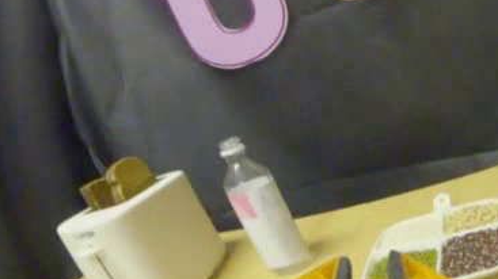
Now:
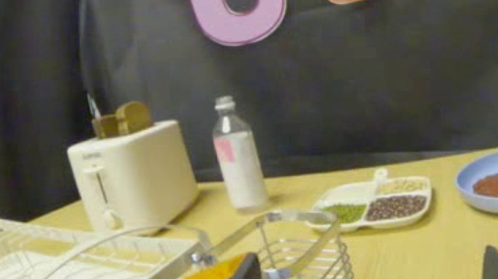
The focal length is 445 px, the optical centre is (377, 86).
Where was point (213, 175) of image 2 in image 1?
[239, 226]
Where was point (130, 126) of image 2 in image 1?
[126, 189]
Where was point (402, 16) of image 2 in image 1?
[426, 2]
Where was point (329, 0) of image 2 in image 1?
out of view
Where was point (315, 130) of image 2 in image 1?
[348, 150]
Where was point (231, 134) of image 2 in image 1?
[246, 184]
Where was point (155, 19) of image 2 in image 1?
[143, 50]
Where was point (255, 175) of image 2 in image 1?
[285, 227]
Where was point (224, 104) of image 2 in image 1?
[231, 150]
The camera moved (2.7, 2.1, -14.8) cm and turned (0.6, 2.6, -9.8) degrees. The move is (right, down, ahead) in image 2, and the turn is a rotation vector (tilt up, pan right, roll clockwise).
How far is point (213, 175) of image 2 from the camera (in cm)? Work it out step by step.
Match in image 1: (239, 226)
Lens distortion: too large to triangulate
Depth by eye ≈ 100.1 cm
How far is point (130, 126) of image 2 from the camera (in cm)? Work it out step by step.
Match in image 1: (126, 189)
Lens distortion: too large to triangulate
Depth by eye ≈ 63.9 cm
